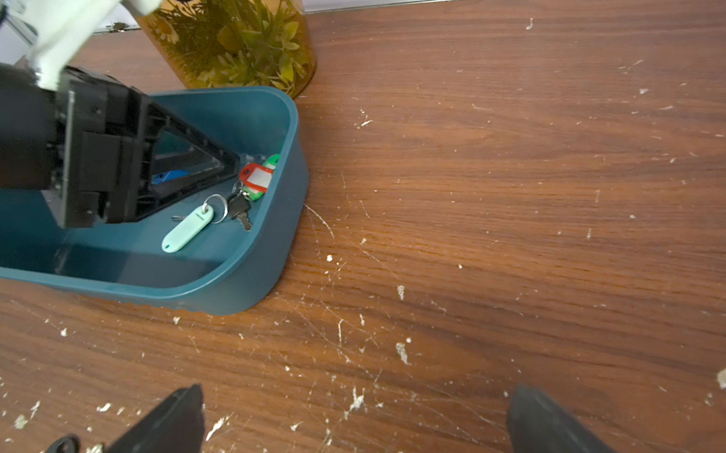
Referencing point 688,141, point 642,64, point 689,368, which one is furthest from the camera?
point 642,64

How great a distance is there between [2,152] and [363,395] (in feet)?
0.731

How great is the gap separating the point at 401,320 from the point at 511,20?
13.29 inches

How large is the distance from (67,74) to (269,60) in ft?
0.624

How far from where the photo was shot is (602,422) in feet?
0.590

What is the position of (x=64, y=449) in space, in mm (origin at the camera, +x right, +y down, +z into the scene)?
(-198, 137, 209)

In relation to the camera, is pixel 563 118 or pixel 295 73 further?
pixel 295 73

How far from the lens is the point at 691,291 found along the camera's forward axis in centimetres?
20.6

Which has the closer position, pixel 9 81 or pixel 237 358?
pixel 9 81

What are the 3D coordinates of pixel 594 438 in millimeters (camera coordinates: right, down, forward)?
(51, 44, 79)

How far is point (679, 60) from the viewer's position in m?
0.302

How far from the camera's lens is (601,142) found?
10.63 inches

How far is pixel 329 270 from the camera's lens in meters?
0.246

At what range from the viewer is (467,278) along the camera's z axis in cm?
22.9

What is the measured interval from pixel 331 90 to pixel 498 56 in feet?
0.572

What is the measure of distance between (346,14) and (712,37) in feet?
1.224

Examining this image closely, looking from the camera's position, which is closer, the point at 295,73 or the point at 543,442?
the point at 543,442

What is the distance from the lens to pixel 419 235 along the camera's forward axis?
25.1cm

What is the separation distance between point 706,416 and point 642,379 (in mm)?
26

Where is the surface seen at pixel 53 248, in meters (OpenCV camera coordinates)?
(-0.284, 0.019, 0.284)

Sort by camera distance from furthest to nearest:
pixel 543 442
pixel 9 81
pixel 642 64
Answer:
pixel 642 64 → pixel 9 81 → pixel 543 442

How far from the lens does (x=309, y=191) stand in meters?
0.288

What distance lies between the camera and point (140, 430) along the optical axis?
0.070 metres
